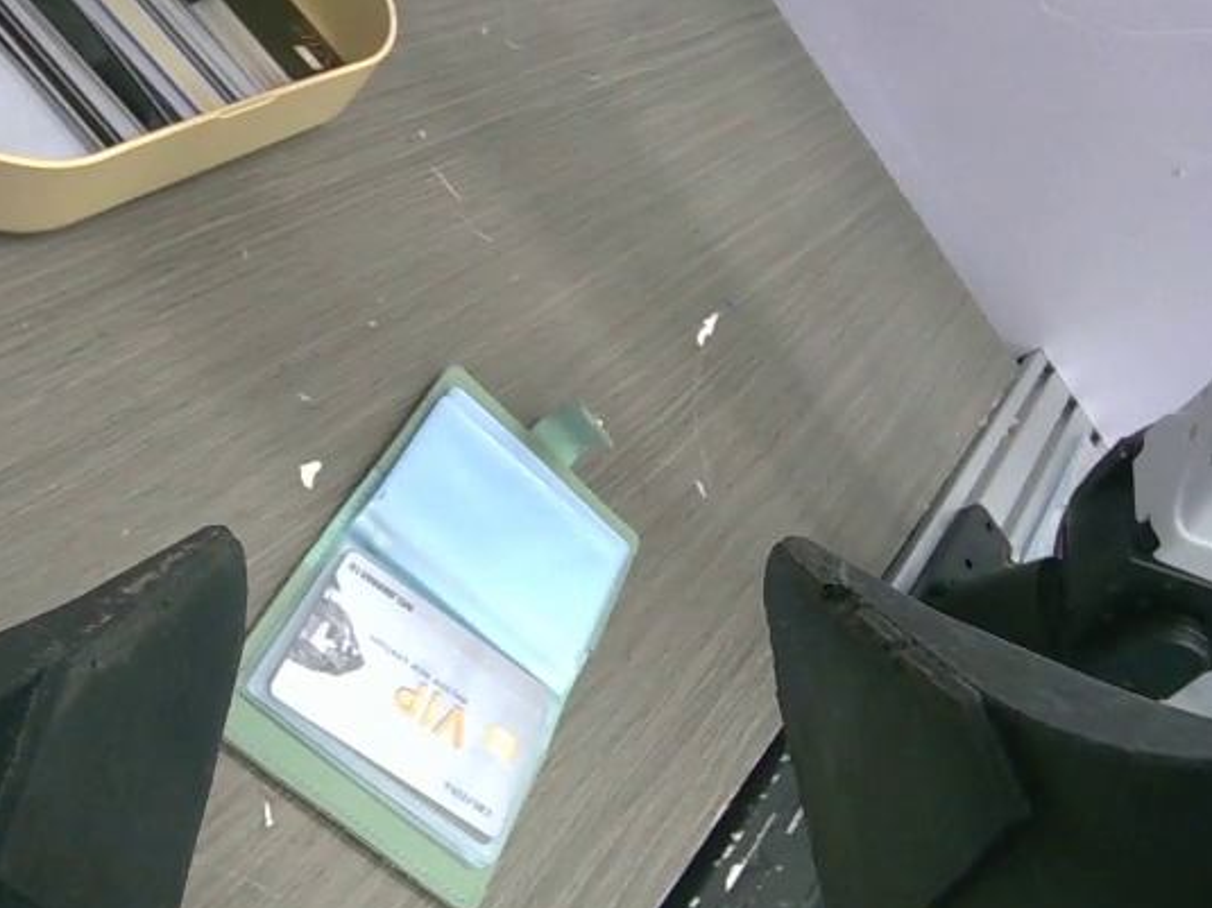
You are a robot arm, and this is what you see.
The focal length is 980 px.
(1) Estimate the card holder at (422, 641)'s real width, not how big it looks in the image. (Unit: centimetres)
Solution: ~10.3 centimetres
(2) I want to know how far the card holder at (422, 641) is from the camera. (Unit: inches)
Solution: ~12.5 inches
